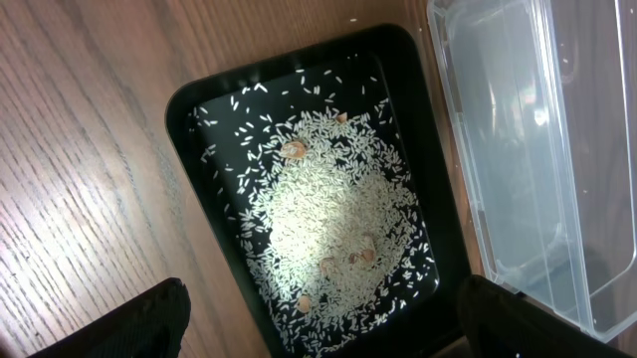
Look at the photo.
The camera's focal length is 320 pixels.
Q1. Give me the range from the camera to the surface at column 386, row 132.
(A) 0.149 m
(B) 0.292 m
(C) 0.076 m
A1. (B) 0.292 m

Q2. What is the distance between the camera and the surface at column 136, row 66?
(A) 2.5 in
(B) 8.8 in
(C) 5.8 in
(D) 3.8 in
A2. (B) 8.8 in

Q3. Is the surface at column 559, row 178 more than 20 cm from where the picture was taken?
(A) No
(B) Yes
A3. (B) Yes

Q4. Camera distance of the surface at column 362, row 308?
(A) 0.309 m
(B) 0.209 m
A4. (A) 0.309 m

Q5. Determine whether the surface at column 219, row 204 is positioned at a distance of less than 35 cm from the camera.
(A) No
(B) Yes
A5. (B) Yes

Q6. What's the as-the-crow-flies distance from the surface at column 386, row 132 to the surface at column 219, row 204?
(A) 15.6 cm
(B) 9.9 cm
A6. (A) 15.6 cm

